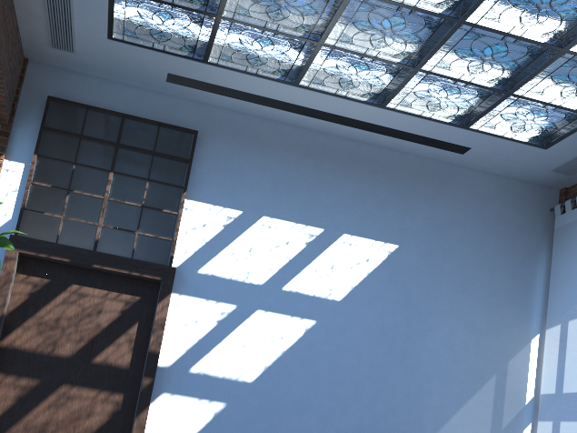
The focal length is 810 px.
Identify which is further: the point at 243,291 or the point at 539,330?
the point at 539,330

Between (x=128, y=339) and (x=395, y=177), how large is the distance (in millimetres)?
2915

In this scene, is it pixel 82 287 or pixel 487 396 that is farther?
pixel 487 396

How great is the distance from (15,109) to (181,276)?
2.02 meters

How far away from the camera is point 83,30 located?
21.1 feet

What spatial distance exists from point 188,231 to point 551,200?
3.63 m

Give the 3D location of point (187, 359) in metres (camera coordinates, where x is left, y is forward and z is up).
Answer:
(0.87, 6.85, -1.23)

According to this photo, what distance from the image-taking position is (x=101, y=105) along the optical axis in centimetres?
722

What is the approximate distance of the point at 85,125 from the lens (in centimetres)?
709

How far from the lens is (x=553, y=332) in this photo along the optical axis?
7.43m

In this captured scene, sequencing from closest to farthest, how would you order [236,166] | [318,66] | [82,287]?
[318,66] → [82,287] → [236,166]

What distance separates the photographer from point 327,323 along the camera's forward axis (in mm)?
7213

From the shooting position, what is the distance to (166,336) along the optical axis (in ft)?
22.5

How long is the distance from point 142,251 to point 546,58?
3.59 metres

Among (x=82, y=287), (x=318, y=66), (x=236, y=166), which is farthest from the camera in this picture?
(x=236, y=166)

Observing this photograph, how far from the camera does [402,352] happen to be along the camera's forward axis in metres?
7.31

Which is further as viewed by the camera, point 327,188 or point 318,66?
point 327,188

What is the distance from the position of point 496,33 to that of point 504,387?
3.48 m

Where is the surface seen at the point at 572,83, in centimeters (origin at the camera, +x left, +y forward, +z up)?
(-210, 604, 98)

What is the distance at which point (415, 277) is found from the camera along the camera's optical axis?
7514mm

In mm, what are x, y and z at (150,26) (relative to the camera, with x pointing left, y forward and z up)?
(1055, 6241, 1442)

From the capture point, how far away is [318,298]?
23.8ft

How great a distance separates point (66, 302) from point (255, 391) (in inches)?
70.3
